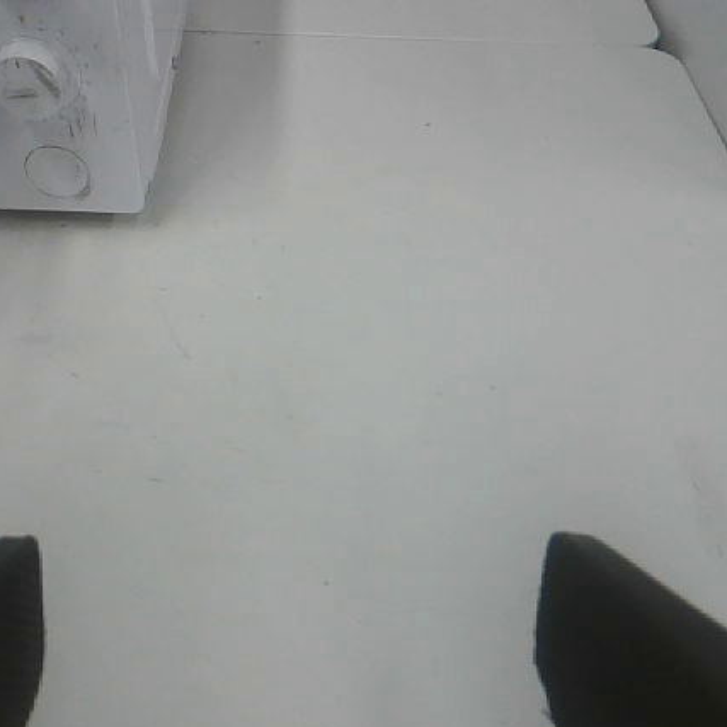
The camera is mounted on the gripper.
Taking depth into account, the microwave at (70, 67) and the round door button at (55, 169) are 6.8 cm apart.
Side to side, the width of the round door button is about 3.5 cm.
